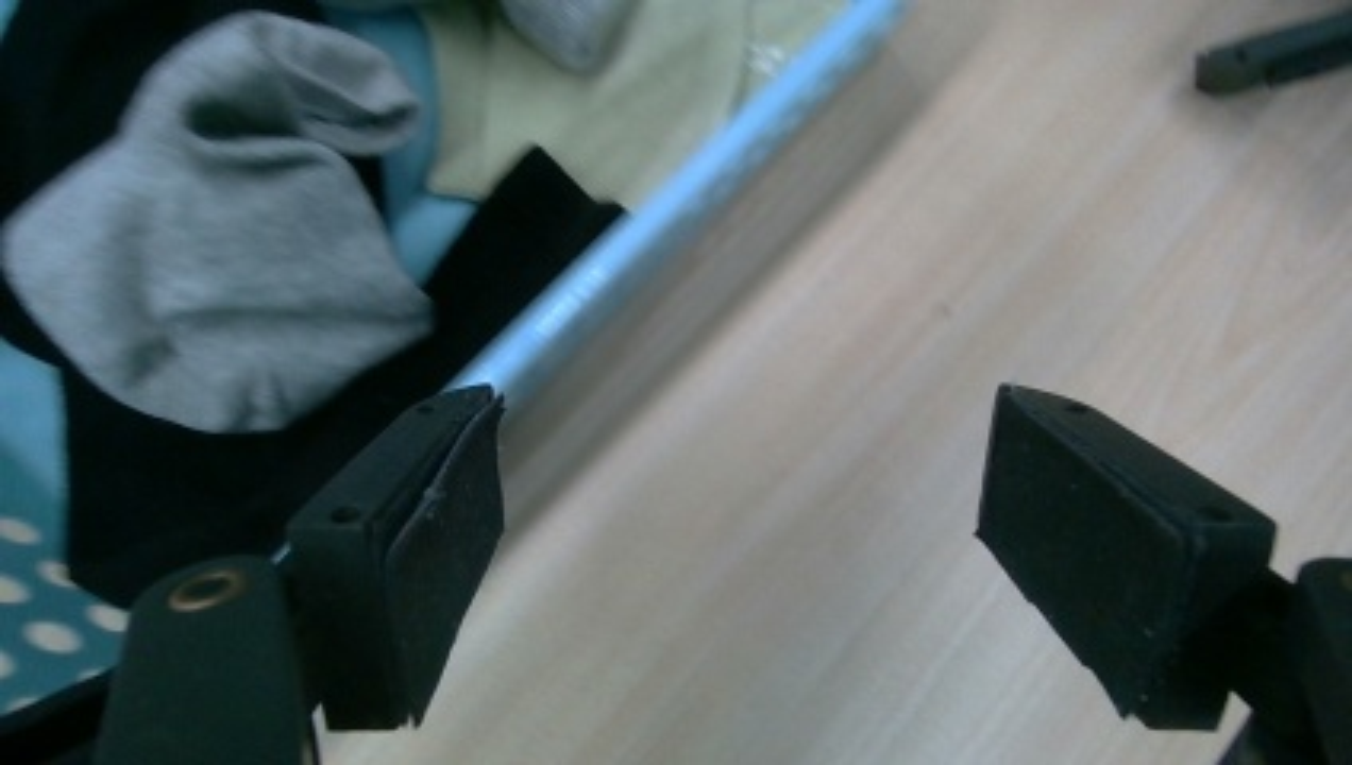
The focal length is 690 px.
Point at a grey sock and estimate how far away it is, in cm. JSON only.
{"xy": [208, 278], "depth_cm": 14.8}
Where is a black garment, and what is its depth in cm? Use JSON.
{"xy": [186, 495], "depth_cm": 17.2}
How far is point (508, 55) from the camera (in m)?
0.20
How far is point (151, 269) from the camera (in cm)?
14.8
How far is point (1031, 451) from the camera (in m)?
0.09
